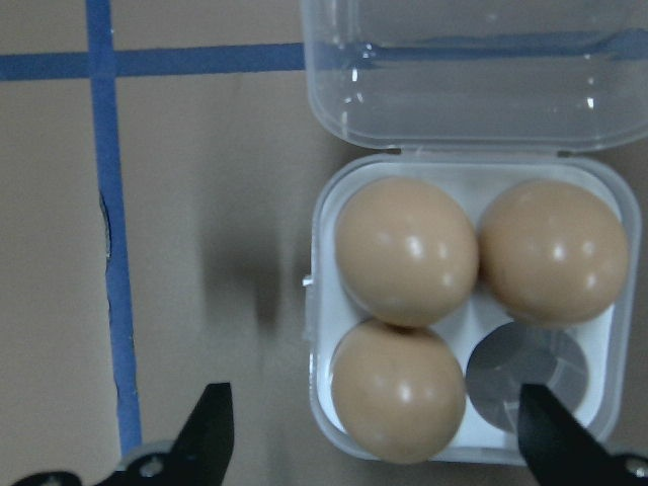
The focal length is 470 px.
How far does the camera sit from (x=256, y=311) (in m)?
0.193

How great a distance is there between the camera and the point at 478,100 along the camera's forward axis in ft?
0.568

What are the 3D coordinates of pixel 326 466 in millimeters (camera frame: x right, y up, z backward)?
(-1, -95, -200)

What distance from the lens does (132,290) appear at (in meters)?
0.196

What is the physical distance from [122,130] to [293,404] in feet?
0.435

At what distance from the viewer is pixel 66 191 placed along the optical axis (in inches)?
7.56

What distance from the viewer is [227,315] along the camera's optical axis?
0.638 feet

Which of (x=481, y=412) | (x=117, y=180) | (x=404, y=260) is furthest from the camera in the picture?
(x=117, y=180)

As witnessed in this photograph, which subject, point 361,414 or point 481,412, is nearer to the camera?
point 361,414

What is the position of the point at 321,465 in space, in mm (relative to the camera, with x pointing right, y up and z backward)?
(-3, -95, -200)

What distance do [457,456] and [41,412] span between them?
0.580 feet

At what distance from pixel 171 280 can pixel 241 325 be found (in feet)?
0.112

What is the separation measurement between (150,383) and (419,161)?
146mm

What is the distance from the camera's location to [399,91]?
17.5 centimetres

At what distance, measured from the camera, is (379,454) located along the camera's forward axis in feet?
0.454

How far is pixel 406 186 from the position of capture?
134 mm

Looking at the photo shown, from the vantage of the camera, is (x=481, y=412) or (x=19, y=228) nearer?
(x=481, y=412)

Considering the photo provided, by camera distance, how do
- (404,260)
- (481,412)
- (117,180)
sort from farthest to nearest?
(117,180), (481,412), (404,260)

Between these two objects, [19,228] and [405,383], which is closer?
[405,383]

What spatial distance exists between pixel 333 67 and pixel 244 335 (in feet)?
0.370

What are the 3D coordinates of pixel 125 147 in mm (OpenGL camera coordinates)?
(-82, 39, -188)

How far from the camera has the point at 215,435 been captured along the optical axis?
0.124 m

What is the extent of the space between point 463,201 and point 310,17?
9.2 cm
